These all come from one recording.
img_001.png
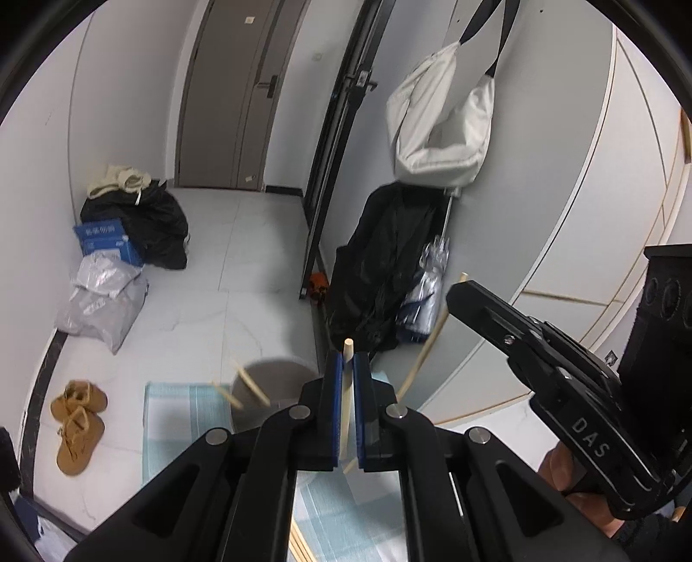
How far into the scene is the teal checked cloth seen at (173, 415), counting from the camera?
326 millimeters

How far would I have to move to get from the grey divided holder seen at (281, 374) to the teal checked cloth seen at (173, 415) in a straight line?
229 millimeters

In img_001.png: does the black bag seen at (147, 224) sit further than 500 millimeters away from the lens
Yes

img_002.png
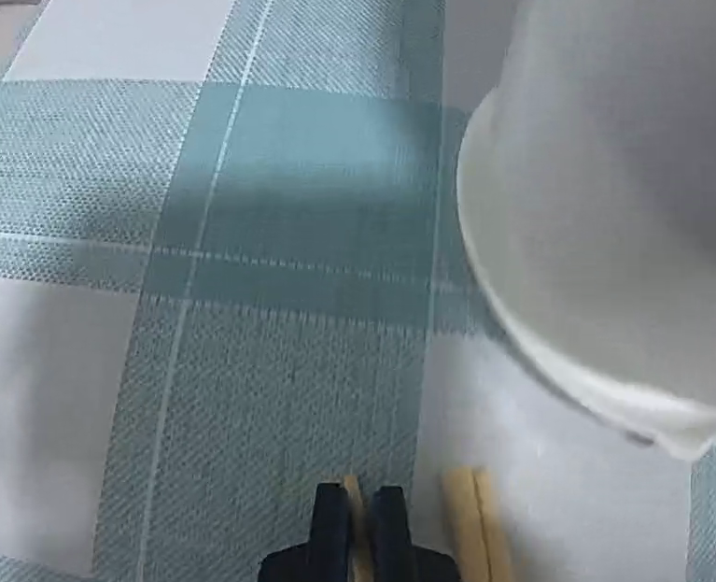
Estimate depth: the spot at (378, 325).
139 millimeters

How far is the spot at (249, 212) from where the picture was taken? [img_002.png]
149 millimeters

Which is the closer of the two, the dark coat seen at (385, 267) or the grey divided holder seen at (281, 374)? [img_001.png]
The grey divided holder

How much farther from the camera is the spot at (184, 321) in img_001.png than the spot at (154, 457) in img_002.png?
842 millimeters

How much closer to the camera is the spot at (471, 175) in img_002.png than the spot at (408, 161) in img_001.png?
265 millimeters

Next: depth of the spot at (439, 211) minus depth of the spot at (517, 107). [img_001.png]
189 millimeters

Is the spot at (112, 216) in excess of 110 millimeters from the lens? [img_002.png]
Yes

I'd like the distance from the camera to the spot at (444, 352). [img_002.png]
138 millimeters

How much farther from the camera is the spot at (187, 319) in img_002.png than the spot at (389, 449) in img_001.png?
72 millimeters

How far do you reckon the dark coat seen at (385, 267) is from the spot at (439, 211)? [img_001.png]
159 millimeters

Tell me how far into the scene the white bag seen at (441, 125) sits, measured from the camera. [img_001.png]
419 millimeters

